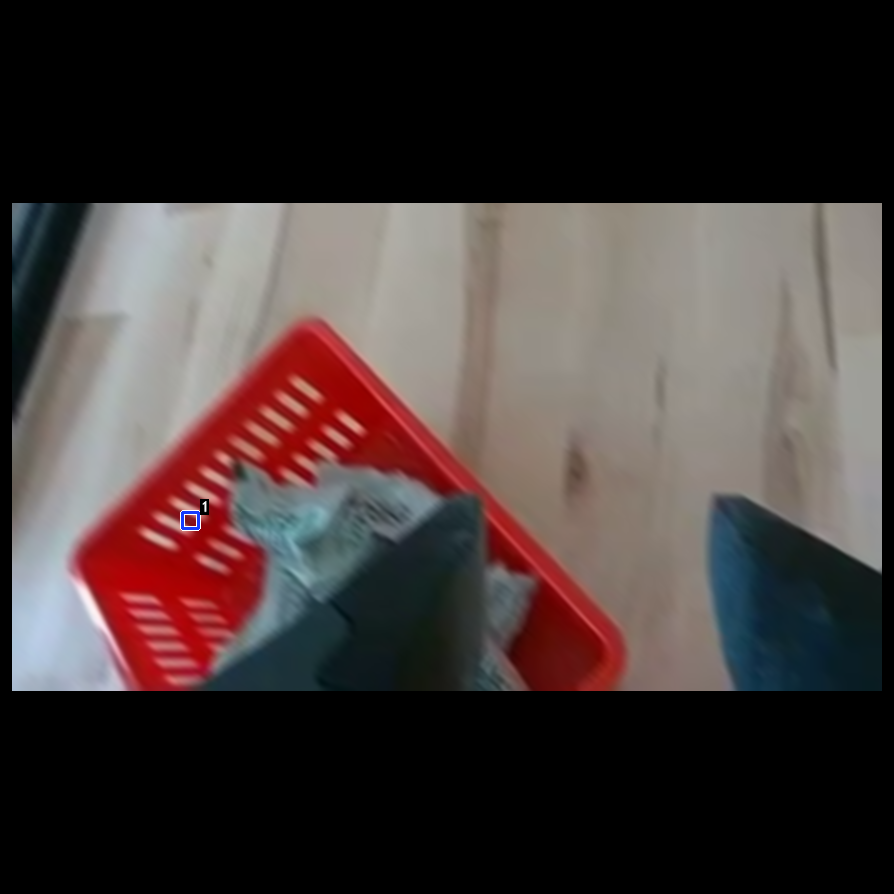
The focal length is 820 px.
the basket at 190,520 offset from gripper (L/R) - Left: 4.9 inches
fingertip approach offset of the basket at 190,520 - 5.8 inches
